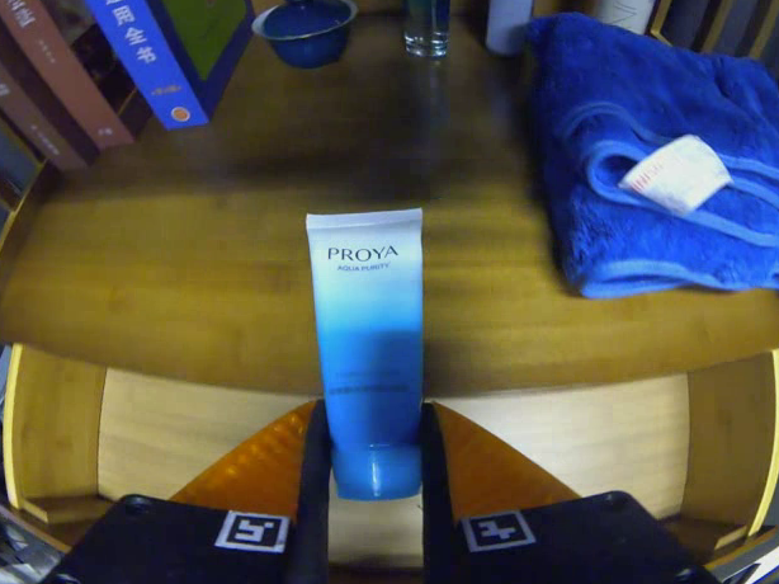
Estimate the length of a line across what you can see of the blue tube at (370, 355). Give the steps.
Real size ≈ 3.1 cm
Opposite edges: (320, 358), (422, 353)
Apparent size = √((422 - 320)² + (358 - 353)²) = 102 px
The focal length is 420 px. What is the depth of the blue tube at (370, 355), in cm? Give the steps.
Distance from the camera = focal length · real size / apparent size = 420 · 3.1 / 102 = 12.8 cm
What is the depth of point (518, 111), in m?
0.259
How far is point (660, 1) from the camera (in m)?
0.245
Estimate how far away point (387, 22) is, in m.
0.332
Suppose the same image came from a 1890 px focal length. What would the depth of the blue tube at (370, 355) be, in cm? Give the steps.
Distance from the camera = focal length · real size / apparent size = 1890 · 3.1 / 102 = 57.4 cm
